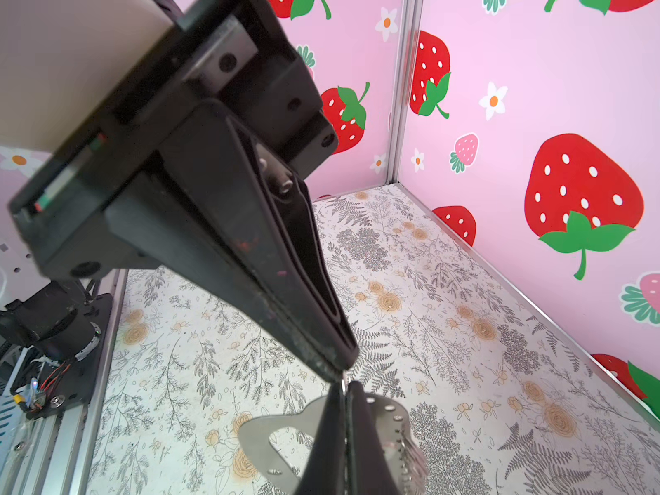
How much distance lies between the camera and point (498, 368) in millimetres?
432

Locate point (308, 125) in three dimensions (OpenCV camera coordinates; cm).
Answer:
(-0.9, -5.0, 12.1)

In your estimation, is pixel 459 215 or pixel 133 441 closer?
pixel 133 441

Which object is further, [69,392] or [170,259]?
[69,392]

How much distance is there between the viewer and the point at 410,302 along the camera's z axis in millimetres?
531

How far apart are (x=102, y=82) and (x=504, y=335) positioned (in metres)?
0.572

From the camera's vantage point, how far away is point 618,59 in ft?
1.114

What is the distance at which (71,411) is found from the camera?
0.419m

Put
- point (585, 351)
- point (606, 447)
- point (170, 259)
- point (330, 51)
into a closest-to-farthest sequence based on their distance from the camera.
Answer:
point (170, 259)
point (606, 447)
point (585, 351)
point (330, 51)

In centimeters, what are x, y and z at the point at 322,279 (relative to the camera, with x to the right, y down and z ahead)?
(-0.2, 1.1, 10.6)

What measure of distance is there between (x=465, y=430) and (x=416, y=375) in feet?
0.293

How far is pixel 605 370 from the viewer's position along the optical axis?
1.433 ft

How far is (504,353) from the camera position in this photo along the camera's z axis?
1.474 ft

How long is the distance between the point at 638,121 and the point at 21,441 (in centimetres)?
89.7

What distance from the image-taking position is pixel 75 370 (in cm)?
45.1

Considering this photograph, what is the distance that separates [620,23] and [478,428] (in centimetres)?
53.8

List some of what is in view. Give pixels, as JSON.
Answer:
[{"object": "keyring", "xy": [386, 418]}]

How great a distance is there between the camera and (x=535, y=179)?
1.575ft
